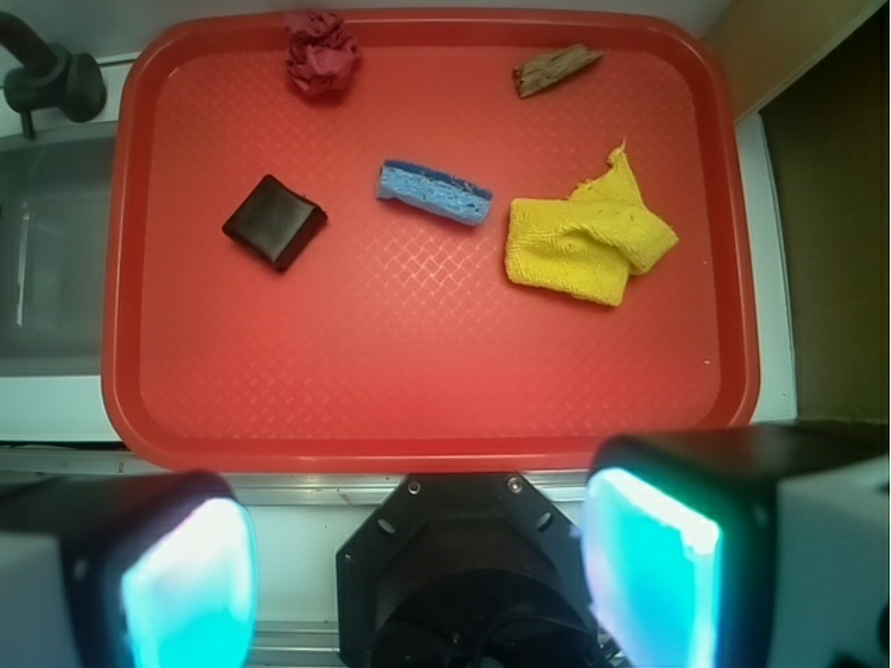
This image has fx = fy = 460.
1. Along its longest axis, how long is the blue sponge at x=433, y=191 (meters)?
0.070 m
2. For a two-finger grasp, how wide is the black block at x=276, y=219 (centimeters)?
4.6 cm
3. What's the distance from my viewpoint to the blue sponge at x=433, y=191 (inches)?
11.1 in
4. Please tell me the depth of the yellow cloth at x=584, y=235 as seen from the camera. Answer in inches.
11.1 in
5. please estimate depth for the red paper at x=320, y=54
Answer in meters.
0.286 m
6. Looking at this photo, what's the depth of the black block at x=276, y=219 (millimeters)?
279 mm
